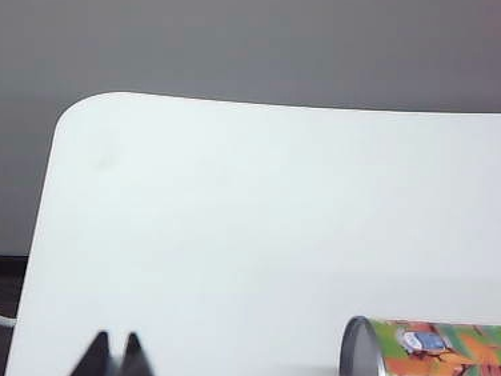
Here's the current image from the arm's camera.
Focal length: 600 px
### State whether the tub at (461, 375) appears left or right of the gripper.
right

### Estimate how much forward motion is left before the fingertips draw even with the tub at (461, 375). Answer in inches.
3.9

